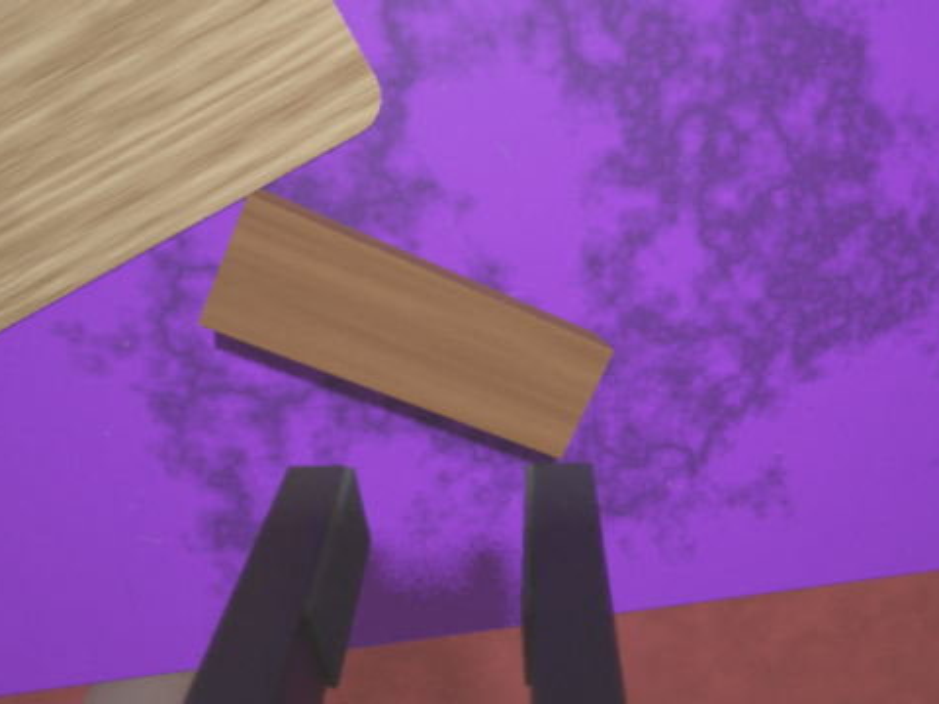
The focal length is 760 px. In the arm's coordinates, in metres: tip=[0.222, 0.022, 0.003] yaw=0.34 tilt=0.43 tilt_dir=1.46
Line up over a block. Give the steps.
Block: at (402, 325)
Where the gripper would land: (422, 335)
Gap right in the picture ≈ -0.004 m
Gap up in the picture ≈ 0.003 m
Picture right, in the arm's axes = (cos(yaw), sin(yaw)) = (cos(0.34), sin(0.34)) = (0.943, 0.333)
Picture up, in the arm's axes = (-sin(yaw), cos(yaw)) = (-0.333, 0.943)
Move = gap right × picture right + gap up × picture up = -0.004 × (0.943, 0.333) + 0.003 × (-0.333, 0.943) = (-0.005, 0.001) m
Target = tip + move = (0.222, 0.022) + (-0.005, 0.001) = (0.217, 0.023) m
Length of the move = √((-0.005)² + 0.001²) = 0.005 m
Lined up before moving (within 0.02 m)? 0.005 < 0.02, so yes
